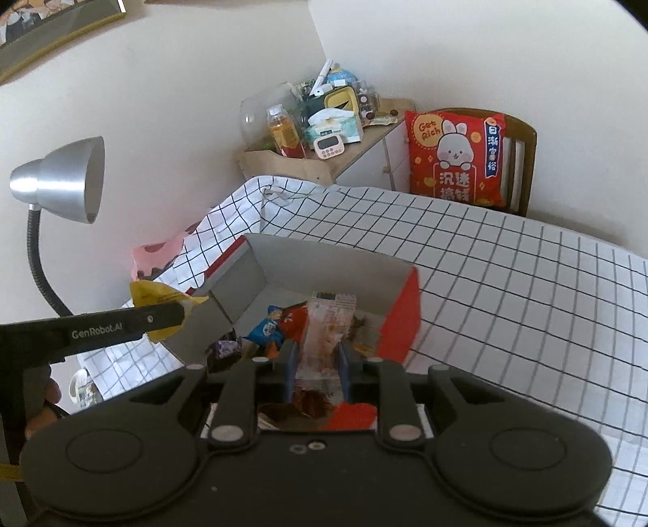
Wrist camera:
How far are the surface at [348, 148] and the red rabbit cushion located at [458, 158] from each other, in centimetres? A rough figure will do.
38 cm.
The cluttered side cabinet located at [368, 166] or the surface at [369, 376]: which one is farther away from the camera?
The cluttered side cabinet located at [368, 166].
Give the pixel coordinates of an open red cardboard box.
[399, 312]
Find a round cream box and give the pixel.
I can't find the round cream box in this picture.
